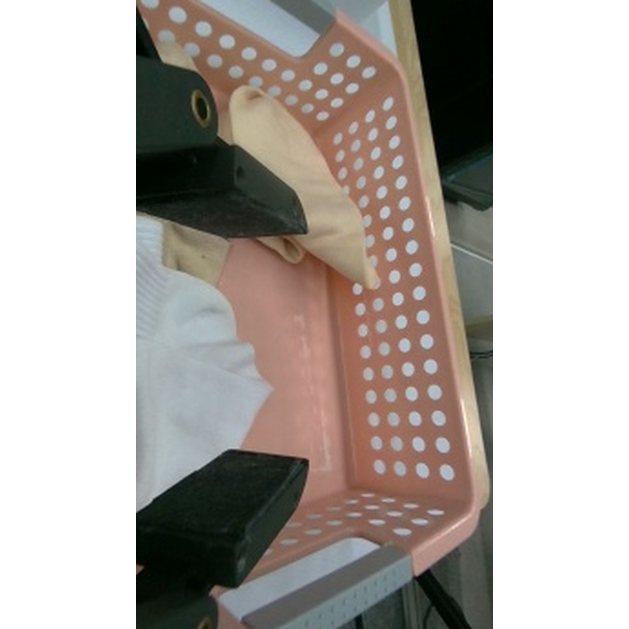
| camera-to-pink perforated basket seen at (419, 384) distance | 24.3 cm. |
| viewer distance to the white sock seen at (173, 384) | 18.7 cm. |
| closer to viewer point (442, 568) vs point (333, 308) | Point (333, 308). |
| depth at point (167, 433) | 18.1 cm. |
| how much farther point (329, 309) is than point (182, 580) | 21.8 cm. |
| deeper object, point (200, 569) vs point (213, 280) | Point (213, 280). |
